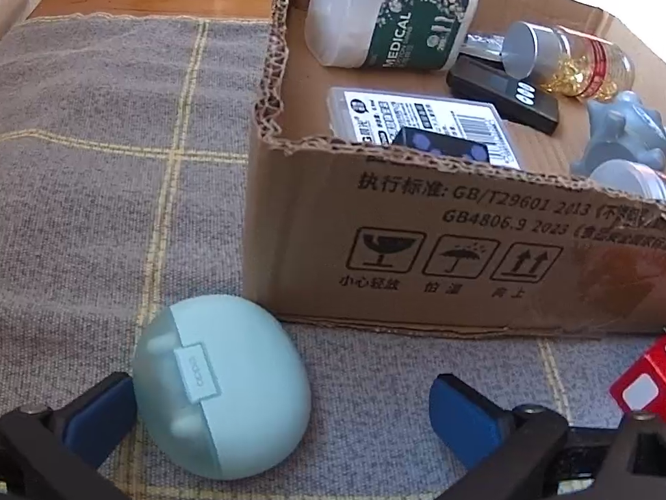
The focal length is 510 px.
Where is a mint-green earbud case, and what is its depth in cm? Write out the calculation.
Pixel: (222, 387)
Edges: (135, 399), (306, 376)
Size in pixels = √((306 − 135)² + (399 − 376)²) = 173 px
Actual size ≈ 4.8 cm
Distance = focal length × actual size / size in pixels = 510 × 4.8 / 173 = 14.2 cm
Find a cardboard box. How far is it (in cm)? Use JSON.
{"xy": [496, 250], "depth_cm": 14.4}
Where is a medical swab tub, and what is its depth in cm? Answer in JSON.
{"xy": [387, 11], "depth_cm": 23.5}
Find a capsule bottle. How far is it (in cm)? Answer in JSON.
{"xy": [572, 59], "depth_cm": 26.7}
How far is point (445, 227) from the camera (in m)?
0.137
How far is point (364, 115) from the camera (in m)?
0.214
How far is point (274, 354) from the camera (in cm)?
13.9
